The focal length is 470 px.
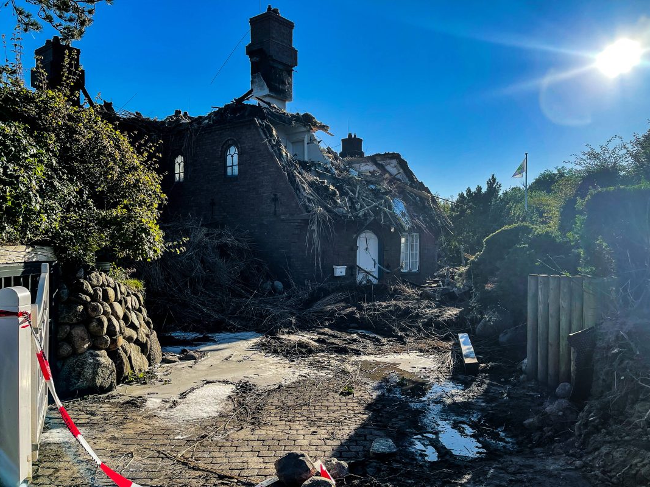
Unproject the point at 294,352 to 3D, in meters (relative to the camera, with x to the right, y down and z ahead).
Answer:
(-0.63, 2.24, 9.68)

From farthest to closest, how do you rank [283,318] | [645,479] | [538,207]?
1. [538,207]
2. [283,318]
3. [645,479]

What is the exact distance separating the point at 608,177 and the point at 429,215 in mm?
7925

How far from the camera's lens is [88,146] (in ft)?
24.9

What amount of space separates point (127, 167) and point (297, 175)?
868 centimetres

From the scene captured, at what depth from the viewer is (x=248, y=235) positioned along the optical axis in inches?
665

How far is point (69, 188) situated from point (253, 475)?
4.60 metres

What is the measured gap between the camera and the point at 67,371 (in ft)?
20.6

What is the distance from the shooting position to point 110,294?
23.9ft

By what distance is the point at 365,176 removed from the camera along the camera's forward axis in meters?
21.6

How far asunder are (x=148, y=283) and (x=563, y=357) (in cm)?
992

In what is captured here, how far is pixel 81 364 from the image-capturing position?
635 cm

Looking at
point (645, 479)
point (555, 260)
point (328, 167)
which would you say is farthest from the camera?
point (328, 167)

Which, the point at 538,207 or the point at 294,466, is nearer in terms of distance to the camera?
the point at 294,466

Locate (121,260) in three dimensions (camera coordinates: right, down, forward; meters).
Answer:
(-4.50, 0.38, 10.39)

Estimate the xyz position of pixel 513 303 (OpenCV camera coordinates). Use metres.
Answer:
(4.19, 1.34, 10.50)

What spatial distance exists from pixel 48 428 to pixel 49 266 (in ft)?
6.53

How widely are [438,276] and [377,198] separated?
6.21 m

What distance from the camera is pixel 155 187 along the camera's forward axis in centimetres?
860

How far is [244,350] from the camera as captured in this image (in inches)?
383

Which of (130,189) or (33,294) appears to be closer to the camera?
(33,294)

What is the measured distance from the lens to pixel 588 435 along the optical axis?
4.93m

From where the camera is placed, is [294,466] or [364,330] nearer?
[294,466]
